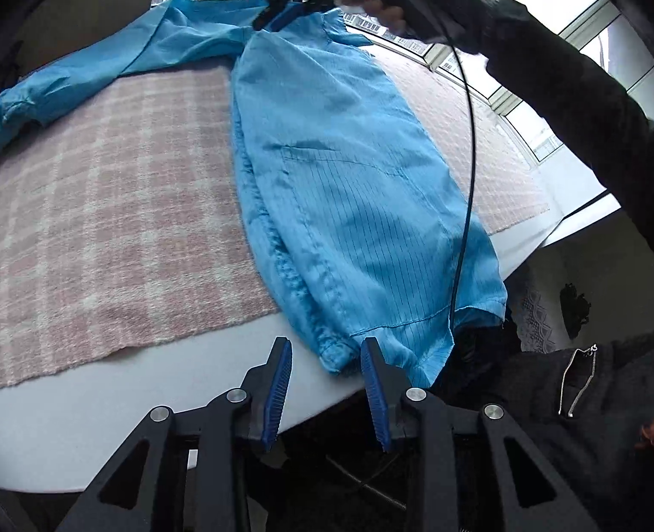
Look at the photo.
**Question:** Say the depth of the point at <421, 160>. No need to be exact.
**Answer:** Roughly 28 centimeters

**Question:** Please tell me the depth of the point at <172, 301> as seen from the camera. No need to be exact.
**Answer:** Roughly 14 centimeters

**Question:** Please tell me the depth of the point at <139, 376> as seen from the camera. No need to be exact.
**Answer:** Roughly 11 centimeters

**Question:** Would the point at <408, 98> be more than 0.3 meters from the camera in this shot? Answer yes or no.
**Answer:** Yes

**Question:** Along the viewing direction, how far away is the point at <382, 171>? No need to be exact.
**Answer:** Roughly 24 centimeters

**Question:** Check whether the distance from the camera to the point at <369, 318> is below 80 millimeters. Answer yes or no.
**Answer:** No

